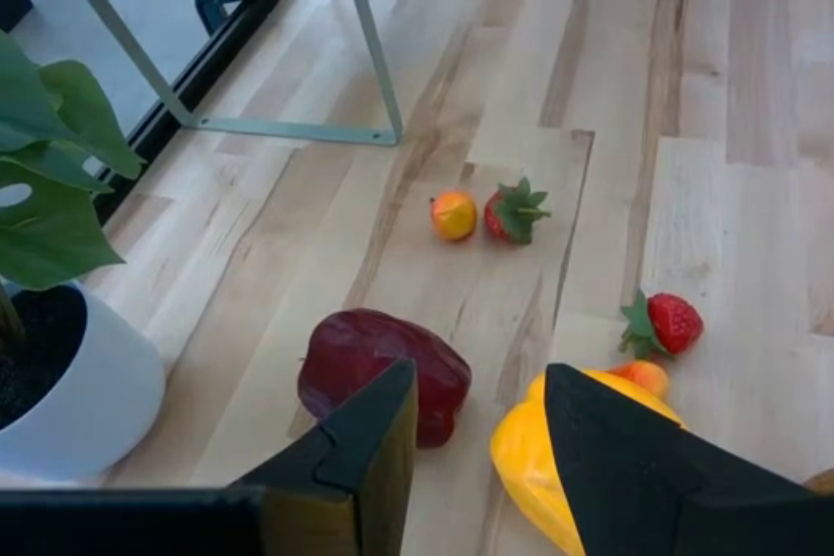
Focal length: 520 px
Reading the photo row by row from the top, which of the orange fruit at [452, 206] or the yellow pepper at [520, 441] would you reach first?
the orange fruit
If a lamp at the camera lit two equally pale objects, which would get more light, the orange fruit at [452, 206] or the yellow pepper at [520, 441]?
the yellow pepper
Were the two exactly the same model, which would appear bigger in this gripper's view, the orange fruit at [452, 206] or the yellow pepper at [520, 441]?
the yellow pepper
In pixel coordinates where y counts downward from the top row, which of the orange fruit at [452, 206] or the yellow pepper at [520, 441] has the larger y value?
the yellow pepper
